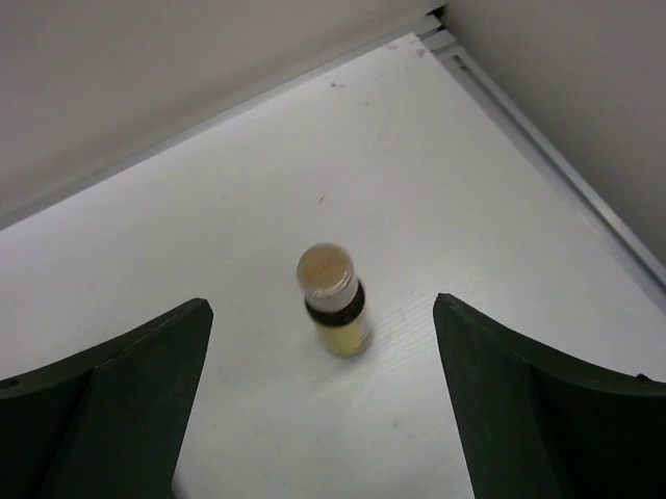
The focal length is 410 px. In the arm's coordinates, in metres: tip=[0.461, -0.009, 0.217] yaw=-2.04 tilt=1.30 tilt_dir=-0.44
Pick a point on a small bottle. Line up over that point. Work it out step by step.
Small bottle: pixel (334, 291)
Going straight down, the gripper lands at: (360, 378)
Gap right in the picture ≈ 0.000 m
Gap up in the picture ≈ 0.020 m
Picture right, in the arm's axes = (cos(yaw), sin(yaw)) = (cos(-2.04), sin(-2.04)) = (-0.452, -0.892)
Picture up, in the arm's axes = (-sin(yaw), cos(yaw)) = (0.892, -0.452)
Move = gap right × picture right + gap up × picture up = 0.000 × (-0.452, -0.892) + 0.020 × (0.892, -0.452) = (0.018, -0.009) m
Target = tip + move = (0.461, -0.009) + (0.018, -0.009) = (0.479, -0.018) m
Length of the move = √(0.018² + (-0.009)²) = 0.02012 m
Already lined up (within 0.02 m)? 0.02012 ≥ 0.02, so no
